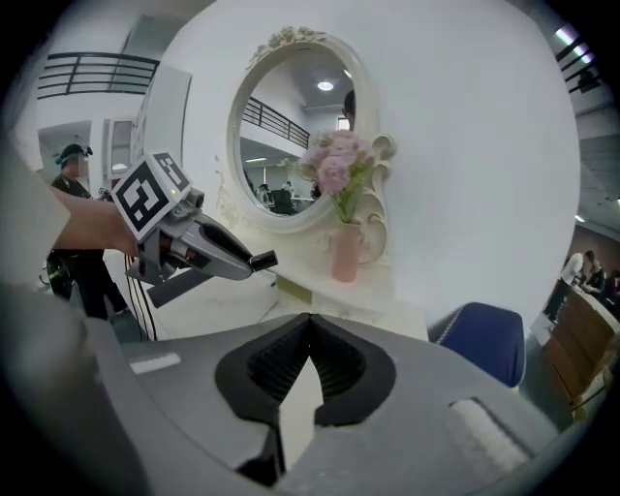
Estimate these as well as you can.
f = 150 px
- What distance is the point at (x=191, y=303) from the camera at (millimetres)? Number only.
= 236
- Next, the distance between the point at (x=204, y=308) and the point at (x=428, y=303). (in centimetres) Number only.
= 56.6
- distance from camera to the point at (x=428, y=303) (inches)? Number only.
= 13.6
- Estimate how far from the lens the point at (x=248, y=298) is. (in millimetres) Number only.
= 272
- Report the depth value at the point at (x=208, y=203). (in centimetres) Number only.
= 63.6
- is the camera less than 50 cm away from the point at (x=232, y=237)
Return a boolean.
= True
